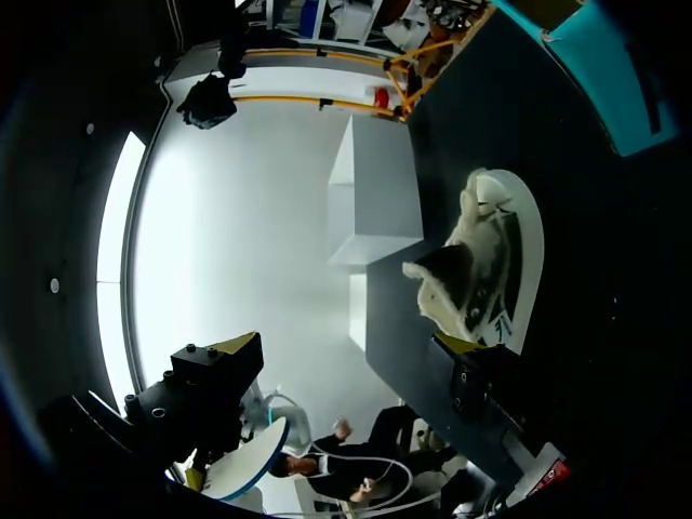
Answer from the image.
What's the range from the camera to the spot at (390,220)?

1.4 feet.

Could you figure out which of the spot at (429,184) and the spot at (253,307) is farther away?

The spot at (253,307) is further.

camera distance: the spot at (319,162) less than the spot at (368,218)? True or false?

False

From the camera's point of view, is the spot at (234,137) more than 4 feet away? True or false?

True

